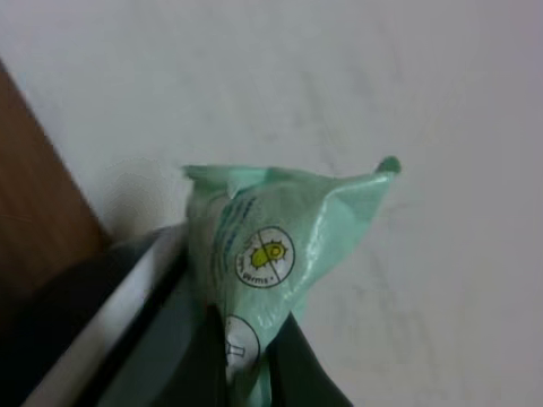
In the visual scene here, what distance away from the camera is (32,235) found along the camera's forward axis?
0.17 meters

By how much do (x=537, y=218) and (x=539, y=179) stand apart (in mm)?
21

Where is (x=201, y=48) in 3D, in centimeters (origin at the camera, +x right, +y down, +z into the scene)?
(-3.3, -7.4, 17.3)

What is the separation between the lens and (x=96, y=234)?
0.21 metres

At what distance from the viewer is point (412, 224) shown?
19.6 centimetres

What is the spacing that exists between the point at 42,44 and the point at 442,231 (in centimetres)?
22.7

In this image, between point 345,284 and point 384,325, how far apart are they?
36mm

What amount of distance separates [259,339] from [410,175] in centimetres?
13.8

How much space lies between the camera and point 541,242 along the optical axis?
192 millimetres

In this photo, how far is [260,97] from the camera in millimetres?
180

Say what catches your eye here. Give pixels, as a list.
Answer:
- packet (260, 244)

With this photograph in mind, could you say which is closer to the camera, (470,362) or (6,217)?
(6,217)

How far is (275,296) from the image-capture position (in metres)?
0.07

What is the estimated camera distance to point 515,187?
0.18m

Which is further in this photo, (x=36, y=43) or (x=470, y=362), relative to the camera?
(x=470, y=362)

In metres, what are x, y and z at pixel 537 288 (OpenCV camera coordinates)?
(0.138, 0.045, 0.202)

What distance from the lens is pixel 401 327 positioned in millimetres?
222
